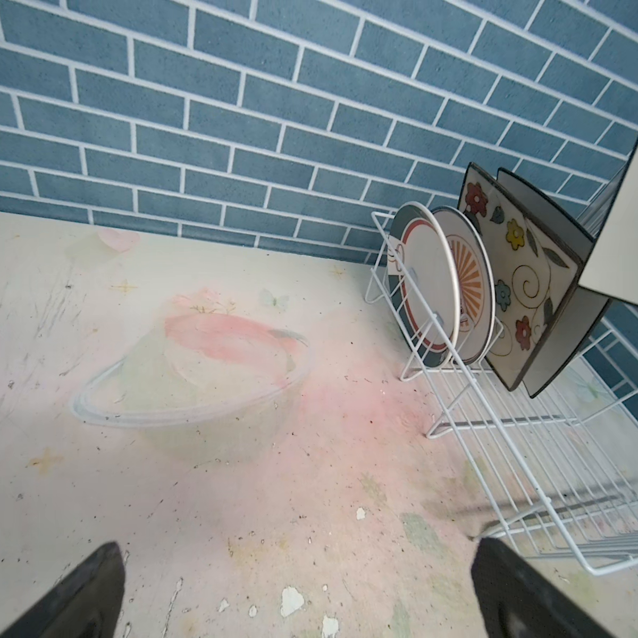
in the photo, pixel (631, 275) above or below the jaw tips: above
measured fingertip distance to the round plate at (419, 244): 16 inches
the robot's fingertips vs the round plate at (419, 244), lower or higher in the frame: lower
